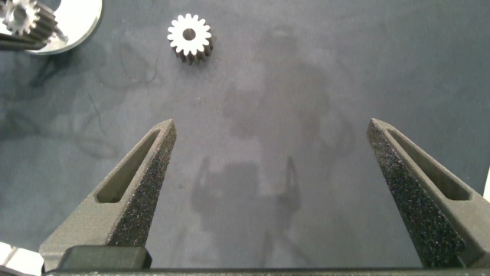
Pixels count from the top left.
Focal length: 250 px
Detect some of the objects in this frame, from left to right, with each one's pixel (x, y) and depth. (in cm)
1. metal gear: [33, 20]; 24.6 cm
2. metal gear: [189, 37]; 29.9 cm

